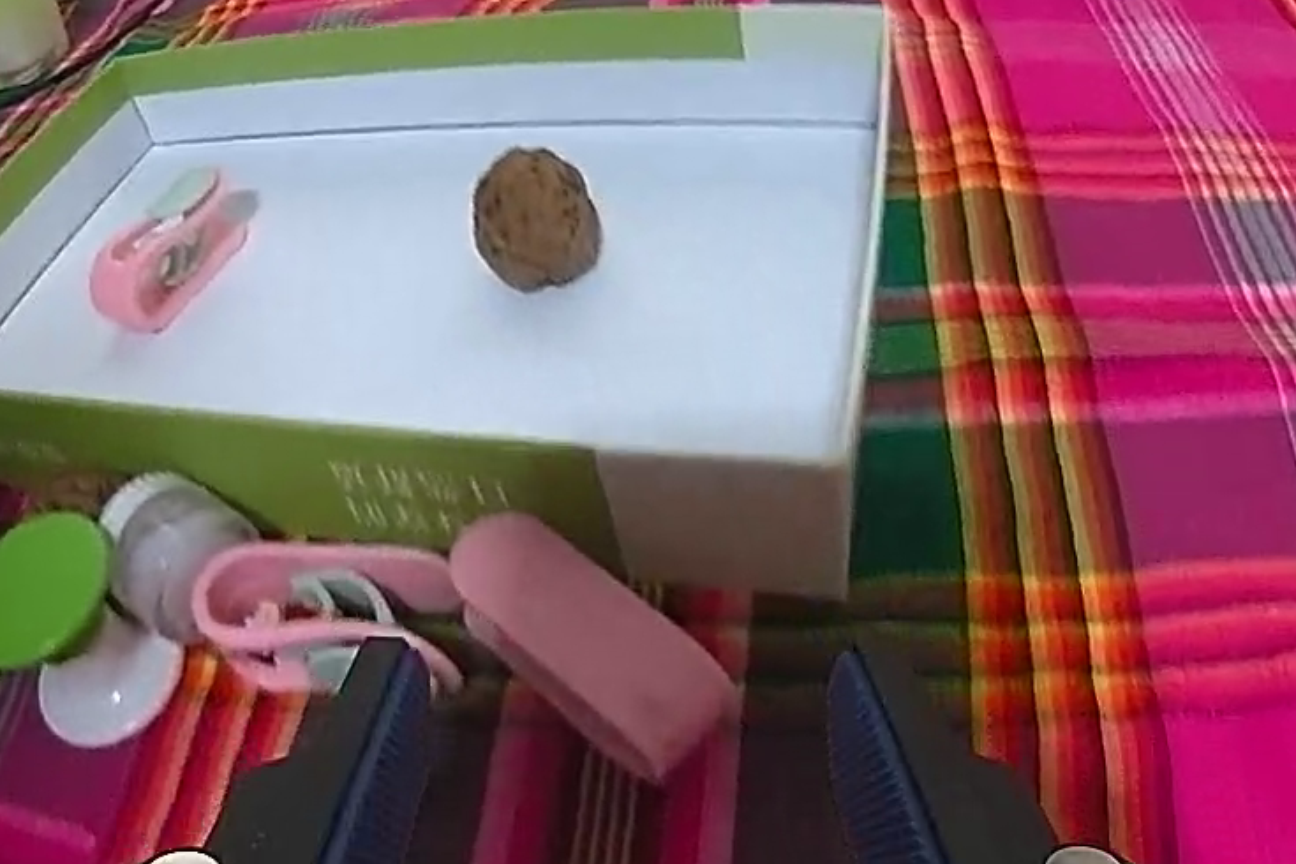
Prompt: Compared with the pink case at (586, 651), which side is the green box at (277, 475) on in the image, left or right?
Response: left

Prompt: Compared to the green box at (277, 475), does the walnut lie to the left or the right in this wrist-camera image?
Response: right

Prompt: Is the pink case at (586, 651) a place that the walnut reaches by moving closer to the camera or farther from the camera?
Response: closer

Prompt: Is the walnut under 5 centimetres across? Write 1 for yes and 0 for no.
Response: 1

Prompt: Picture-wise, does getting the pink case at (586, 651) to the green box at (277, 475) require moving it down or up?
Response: up

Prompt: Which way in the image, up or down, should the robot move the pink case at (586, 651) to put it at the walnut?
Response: up

